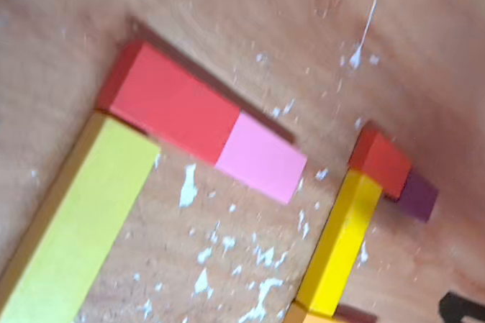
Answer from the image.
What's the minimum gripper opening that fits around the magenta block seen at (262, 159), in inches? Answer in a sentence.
To fit around the magenta block seen at (262, 159), the fingers should spread 1.2 inches.
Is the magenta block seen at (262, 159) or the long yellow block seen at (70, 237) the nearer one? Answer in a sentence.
Of the magenta block seen at (262, 159) and the long yellow block seen at (70, 237), nearest the camera position is the long yellow block.
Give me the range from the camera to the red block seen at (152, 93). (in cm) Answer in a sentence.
The red block seen at (152, 93) sits 20.4 centimeters from the camera.
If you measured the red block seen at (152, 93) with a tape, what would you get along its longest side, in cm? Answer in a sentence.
The object referred to as the red block seen at (152, 93) is roughly 6.1 centimeters long.
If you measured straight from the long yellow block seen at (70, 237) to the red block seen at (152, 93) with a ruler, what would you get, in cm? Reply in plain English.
Straight-line distance, the long yellow block seen at (70, 237) to the red block seen at (152, 93): 6.2 centimeters.
